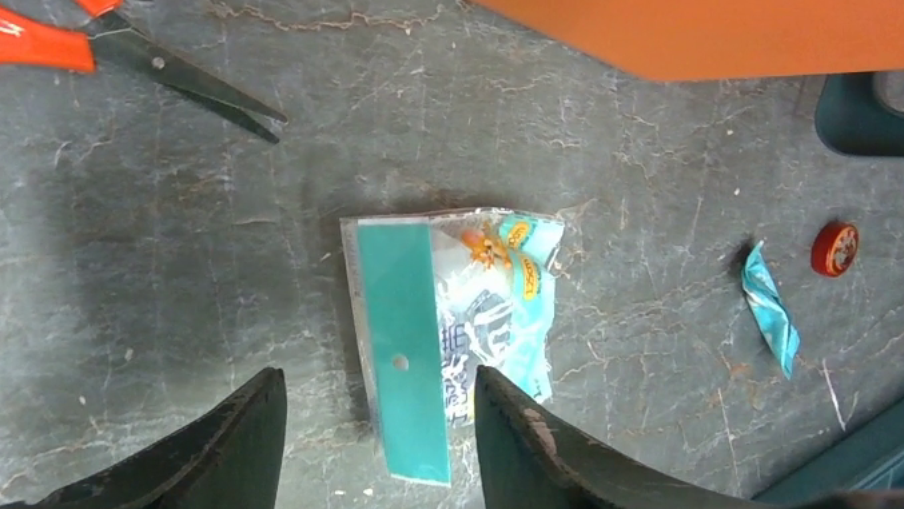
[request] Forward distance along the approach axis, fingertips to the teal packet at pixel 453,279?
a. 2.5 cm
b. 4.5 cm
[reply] a
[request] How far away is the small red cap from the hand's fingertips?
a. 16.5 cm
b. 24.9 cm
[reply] b
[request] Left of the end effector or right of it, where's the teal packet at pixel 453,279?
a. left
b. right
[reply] b
